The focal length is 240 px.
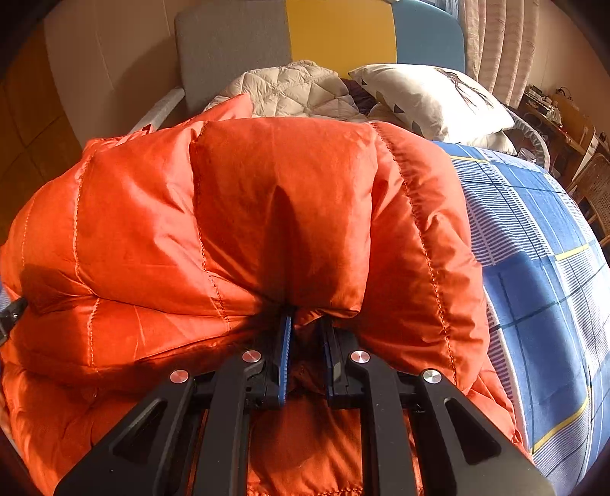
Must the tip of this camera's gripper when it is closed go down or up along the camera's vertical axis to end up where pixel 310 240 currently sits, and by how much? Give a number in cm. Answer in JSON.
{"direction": "up", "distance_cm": 4.2}

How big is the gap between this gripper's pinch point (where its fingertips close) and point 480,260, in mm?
143

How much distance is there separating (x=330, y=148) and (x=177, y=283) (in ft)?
0.259

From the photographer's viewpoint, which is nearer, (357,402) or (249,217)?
(357,402)

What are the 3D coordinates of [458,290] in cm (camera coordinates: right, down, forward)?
(6.3, 1.5, 8.2)

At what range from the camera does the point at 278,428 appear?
0.254 ft

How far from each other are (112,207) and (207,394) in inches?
3.10

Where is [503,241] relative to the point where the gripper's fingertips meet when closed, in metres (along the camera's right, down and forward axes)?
(0.160, -0.047, 0.012)

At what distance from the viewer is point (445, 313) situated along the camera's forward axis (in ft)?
0.261

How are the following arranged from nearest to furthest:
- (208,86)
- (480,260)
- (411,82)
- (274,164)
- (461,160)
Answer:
(274,164), (480,260), (461,160), (411,82), (208,86)

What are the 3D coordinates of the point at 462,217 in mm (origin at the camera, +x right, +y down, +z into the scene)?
(81, -19, 101)

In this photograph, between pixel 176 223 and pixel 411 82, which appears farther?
pixel 411 82

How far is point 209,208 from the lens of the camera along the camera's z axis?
87 millimetres

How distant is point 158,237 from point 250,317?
49mm

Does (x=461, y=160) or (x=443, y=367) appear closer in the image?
(x=443, y=367)

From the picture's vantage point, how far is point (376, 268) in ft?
0.312

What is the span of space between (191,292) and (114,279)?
0.118ft

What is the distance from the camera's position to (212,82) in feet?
1.875

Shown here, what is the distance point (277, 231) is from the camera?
8.7cm

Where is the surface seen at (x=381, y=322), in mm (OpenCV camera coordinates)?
(32, 28, 91)

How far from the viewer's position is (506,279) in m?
0.133

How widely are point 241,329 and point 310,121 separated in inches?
3.81

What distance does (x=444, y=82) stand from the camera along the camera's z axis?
0.407 metres

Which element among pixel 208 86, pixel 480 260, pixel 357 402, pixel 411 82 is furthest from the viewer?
pixel 208 86

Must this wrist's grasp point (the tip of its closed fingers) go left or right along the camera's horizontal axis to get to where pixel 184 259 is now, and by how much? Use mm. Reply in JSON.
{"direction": "left", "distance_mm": 46}

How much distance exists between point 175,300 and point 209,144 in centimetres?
6.6

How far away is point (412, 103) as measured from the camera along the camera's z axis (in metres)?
0.404
